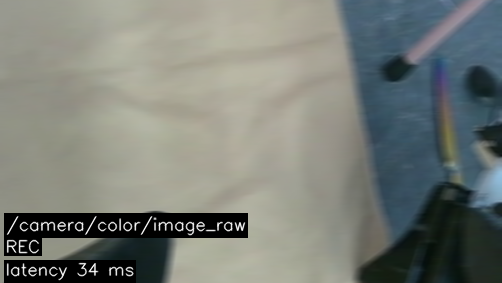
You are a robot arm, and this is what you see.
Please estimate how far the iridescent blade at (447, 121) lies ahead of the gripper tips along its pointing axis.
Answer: approximately 0.285 meters
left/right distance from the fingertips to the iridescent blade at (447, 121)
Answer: right by 0.137 meters
